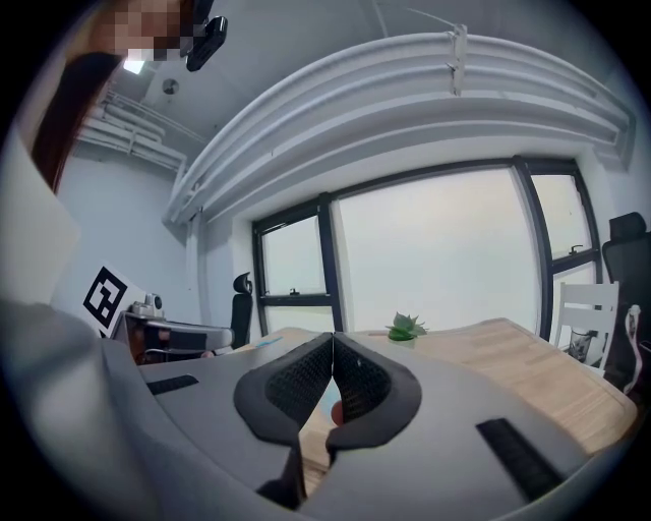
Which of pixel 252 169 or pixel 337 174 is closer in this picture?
pixel 337 174

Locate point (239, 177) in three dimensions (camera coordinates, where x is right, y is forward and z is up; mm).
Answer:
(-834, 1176, 741)

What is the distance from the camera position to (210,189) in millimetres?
1158

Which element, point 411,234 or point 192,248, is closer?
point 411,234

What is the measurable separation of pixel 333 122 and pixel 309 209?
2.385 ft

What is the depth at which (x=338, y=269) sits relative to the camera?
3.991ft

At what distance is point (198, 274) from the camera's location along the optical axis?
1.545m

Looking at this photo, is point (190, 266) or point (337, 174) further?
point (190, 266)

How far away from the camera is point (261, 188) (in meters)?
1.260

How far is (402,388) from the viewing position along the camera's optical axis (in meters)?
0.048

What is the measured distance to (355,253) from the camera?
4.041ft

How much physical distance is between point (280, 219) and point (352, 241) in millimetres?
787

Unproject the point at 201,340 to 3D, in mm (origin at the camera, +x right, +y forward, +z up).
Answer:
(-147, 131, -92)

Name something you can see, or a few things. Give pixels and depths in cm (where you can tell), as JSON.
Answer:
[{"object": "table", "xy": [519, 356]}, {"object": "plant", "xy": [405, 327], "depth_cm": 49.4}]

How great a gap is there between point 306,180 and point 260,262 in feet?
3.330

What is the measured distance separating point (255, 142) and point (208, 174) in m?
0.720

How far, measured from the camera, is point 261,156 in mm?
925

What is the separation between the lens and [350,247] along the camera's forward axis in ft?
4.105
